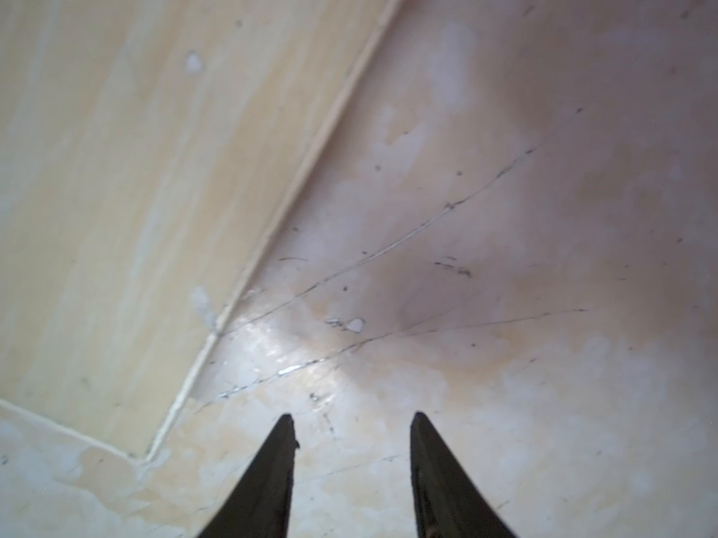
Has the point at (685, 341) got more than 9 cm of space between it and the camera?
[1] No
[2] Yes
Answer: [2] Yes
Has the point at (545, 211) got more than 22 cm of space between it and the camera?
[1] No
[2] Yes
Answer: [1] No
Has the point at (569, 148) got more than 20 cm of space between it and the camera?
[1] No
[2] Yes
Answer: [1] No
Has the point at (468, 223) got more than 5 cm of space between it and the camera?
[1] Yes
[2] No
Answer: [1] Yes
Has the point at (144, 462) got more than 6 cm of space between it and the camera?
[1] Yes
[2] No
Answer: [1] Yes
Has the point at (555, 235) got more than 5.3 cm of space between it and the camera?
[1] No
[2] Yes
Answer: [2] Yes
